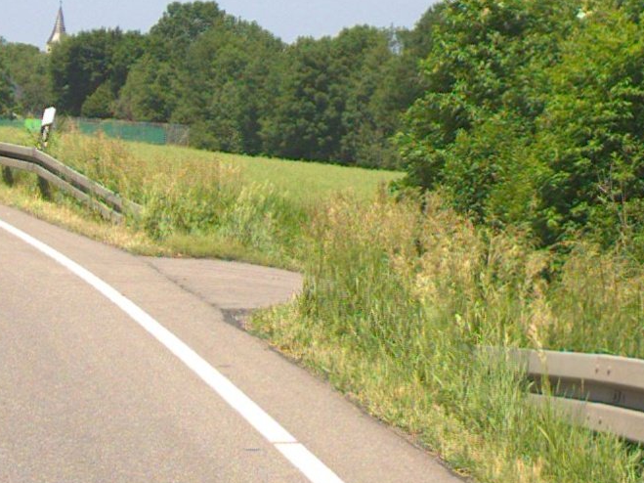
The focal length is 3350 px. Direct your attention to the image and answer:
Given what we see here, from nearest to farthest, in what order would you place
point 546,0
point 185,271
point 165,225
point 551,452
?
point 551,452 < point 185,271 < point 165,225 < point 546,0

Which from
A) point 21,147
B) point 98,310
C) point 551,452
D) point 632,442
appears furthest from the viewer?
point 21,147

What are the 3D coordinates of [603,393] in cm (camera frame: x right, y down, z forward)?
(104, 56, 1249)

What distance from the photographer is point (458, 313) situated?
54.0 ft

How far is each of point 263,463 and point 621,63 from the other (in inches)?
707

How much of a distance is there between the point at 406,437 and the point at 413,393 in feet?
4.52

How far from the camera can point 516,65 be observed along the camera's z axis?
35.6m

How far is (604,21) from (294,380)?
17806 mm

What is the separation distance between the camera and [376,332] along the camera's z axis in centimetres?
1915

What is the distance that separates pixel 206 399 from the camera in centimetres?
1651

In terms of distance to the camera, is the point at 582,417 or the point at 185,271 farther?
the point at 185,271

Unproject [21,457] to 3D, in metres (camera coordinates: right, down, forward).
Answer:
(-1.26, 0.90, 13.99)

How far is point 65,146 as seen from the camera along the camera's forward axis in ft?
137

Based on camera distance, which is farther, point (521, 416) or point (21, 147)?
point (21, 147)

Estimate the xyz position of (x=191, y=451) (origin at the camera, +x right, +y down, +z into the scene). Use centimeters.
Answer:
(-56, 88, 1420)

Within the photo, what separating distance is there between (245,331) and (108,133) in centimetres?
1827

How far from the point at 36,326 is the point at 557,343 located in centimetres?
647

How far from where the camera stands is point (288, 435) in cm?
1485

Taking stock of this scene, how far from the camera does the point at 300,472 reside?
13487 millimetres

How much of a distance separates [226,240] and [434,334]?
40.9 ft

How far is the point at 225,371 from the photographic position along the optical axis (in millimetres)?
18033

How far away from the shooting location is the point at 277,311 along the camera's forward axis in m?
22.9

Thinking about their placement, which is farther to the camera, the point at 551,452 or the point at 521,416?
the point at 521,416
